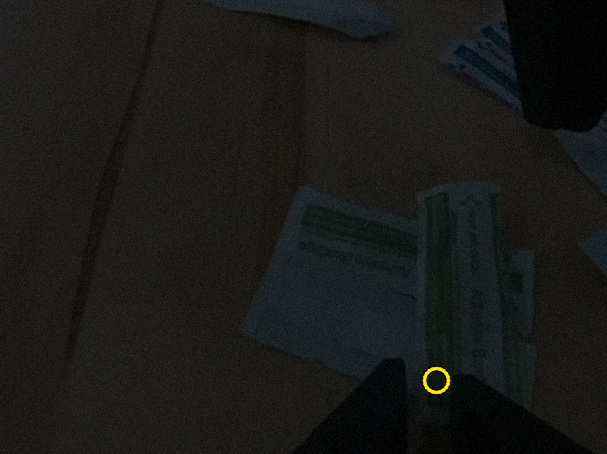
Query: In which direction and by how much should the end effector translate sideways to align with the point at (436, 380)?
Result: Right: 3 millimetres.
